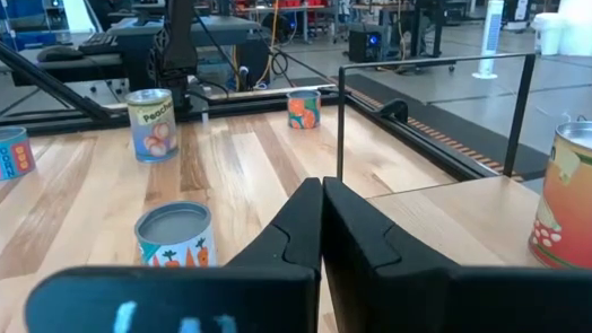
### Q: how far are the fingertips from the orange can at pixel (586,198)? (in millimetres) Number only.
232

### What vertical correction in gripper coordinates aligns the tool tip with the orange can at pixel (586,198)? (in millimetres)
down by 69

